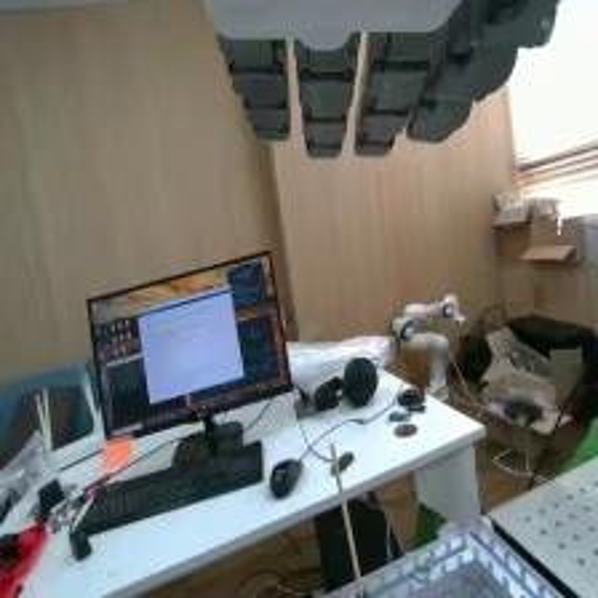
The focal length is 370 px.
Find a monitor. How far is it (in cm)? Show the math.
Position in the image: (206, 343)
Edges: (97, 365), (280, 327)
Size in the image = √((280 − 97)² + (365 − 327)²) = 187 px
Real size ≈ 52.5 cm
Depth = focal length × real size / size in the image = 370 × 52.5 / 187 = 103.9 cm
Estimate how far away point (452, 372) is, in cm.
312.1
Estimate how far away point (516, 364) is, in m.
2.40
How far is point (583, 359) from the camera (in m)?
1.99
